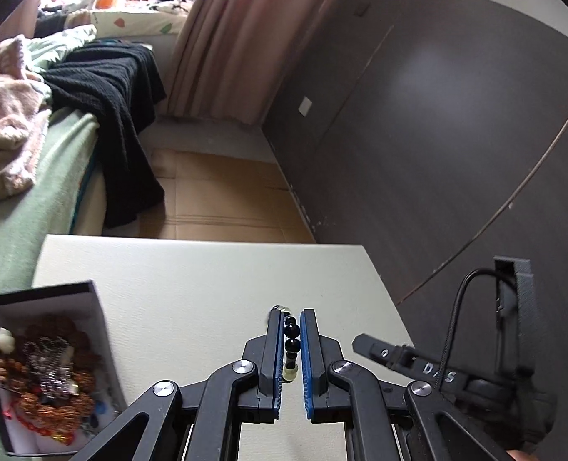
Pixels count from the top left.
Locate the pink curtain with one point. Answer 'unknown' if you can't see it.
<237, 35>
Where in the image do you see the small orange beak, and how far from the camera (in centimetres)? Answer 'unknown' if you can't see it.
unknown
Point to the black knit throw. Answer 'unknown' if you can't see it.
<117, 103>
